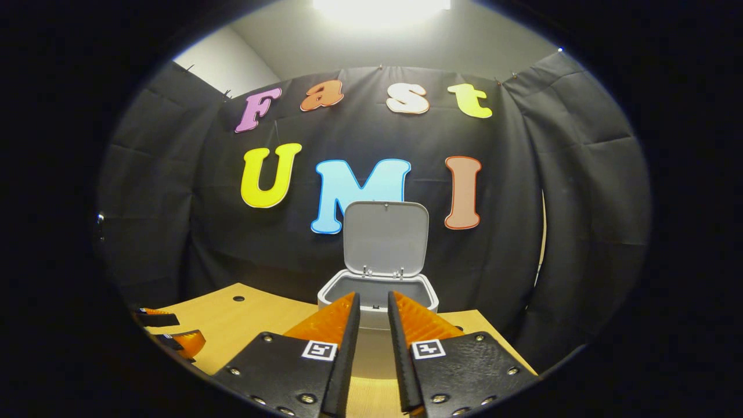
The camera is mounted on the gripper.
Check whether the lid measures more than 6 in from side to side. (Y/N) Y
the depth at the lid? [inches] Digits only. 16
